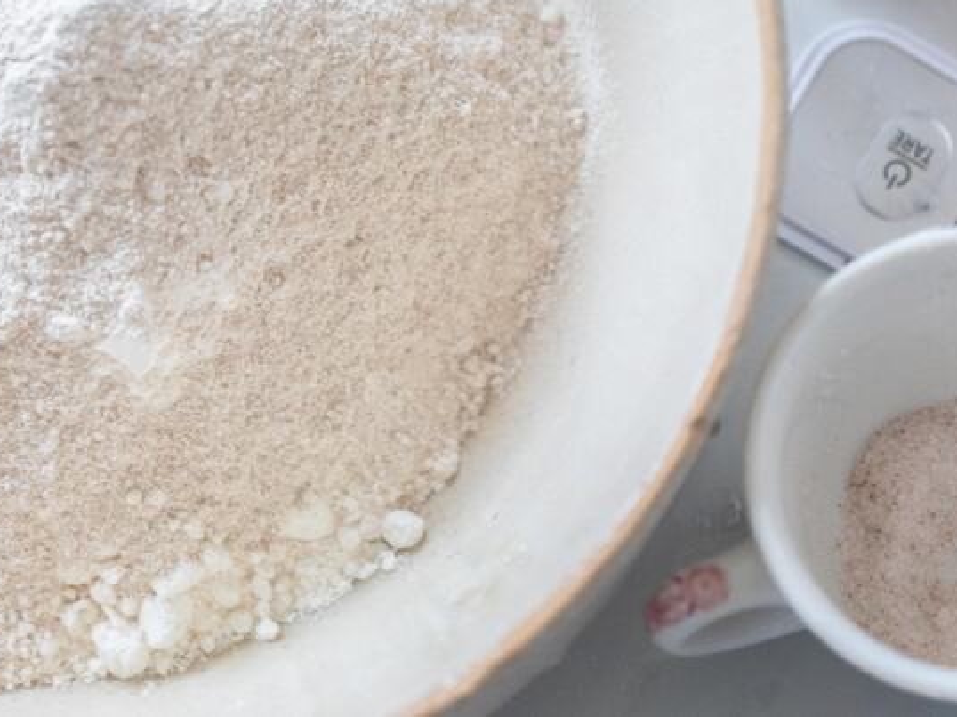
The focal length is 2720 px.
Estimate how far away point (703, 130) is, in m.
0.460
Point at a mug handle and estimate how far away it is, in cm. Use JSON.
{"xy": [719, 607], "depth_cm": 47.9}
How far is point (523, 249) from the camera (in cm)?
50.3
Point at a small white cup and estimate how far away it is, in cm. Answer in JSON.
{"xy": [932, 358], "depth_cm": 49.7}
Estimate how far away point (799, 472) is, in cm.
48.8
